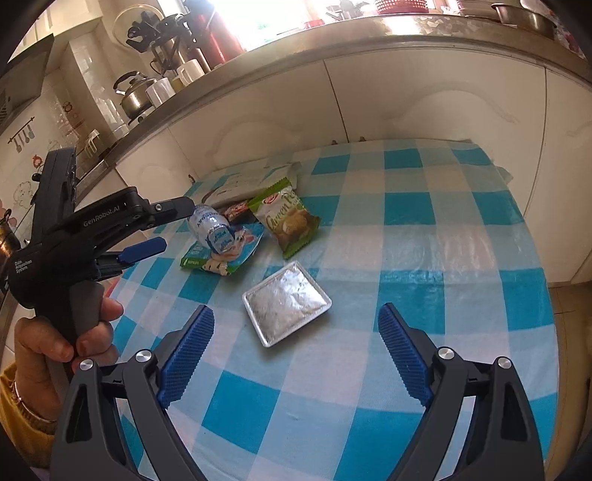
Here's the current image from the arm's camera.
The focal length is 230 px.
Is the point at <334, 58> nearer the camera than the point at <110, 262>, or is it the reverse?

The point at <110, 262>

Give the depth of the point at <358, 304> relative to the camera. No need to be exact.

173 millimetres

Depth order question: does the point at <382, 423> come after the point at <158, 301> going away from the camera? Yes or no?

No

Which is the more faraway one, the point at <228, 290> or the point at <239, 145>?

The point at <239, 145>

Find the real distance, not the image one, between the point at <228, 290> and the point at <358, 304>. No need to be exact.

132 millimetres

Please determine how far apart the point at <334, 58> and the point at <239, 145> are. No need to be exact.

270 millimetres

